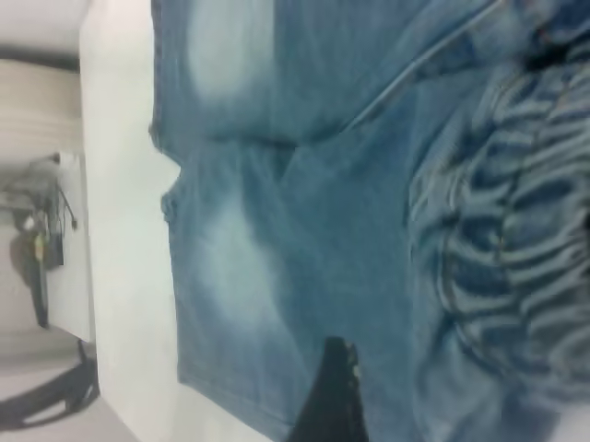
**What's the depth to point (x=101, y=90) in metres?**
It's 0.83 m away.

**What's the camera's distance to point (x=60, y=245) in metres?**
2.26 m or so.

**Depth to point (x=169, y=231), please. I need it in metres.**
Point (x=169, y=231) sits about 0.57 m away.

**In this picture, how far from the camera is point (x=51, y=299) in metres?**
2.74 m.

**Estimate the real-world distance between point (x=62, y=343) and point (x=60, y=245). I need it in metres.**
It's about 1.11 m.

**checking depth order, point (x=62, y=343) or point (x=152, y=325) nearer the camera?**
The closer one is point (x=152, y=325).

